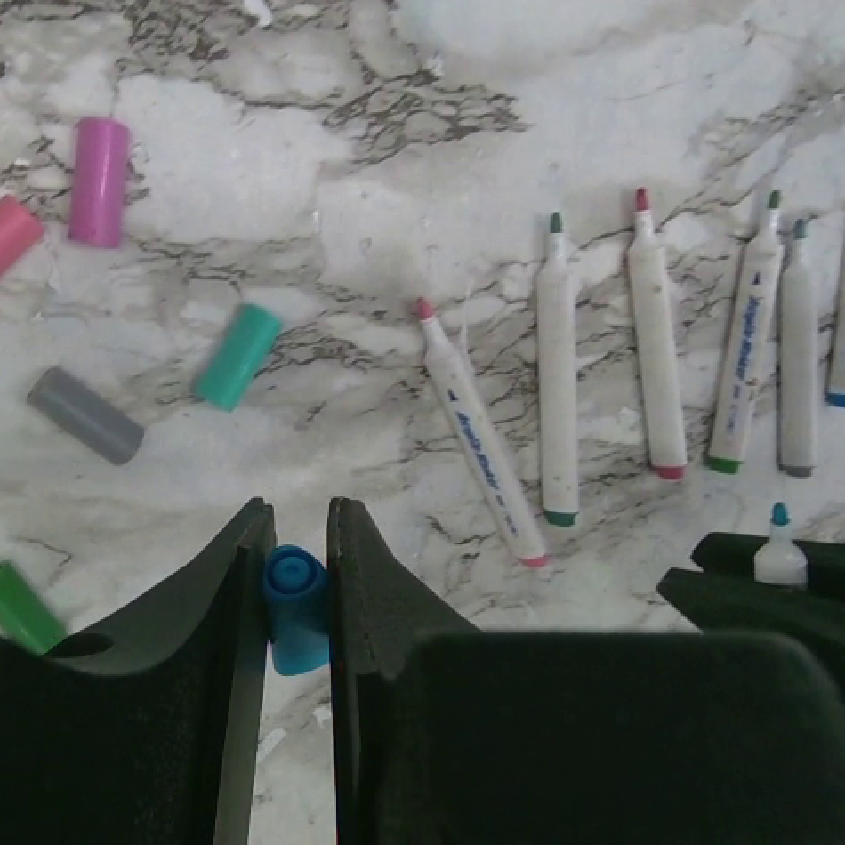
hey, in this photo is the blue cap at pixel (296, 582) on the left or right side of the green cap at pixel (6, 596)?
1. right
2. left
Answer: 1.
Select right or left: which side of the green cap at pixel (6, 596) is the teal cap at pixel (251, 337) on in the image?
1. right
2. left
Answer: 1.
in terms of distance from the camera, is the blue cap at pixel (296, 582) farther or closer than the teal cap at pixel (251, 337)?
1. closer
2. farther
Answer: 1.
